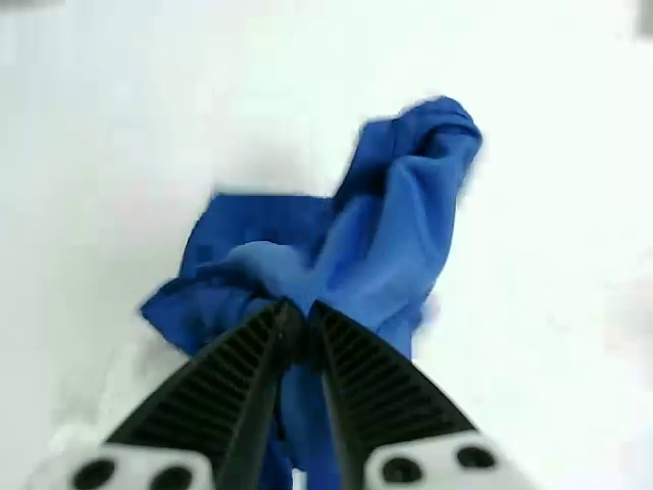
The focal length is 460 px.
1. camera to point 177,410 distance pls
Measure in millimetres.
Roughly 89 mm.
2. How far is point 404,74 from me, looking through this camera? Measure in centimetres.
Roughly 36.5 cm.
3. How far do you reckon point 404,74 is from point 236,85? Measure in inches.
Roughly 5.7 in.
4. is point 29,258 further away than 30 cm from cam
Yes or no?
Yes.
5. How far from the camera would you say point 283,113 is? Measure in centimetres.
Roughly 38.3 cm.
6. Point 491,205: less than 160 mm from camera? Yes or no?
No.
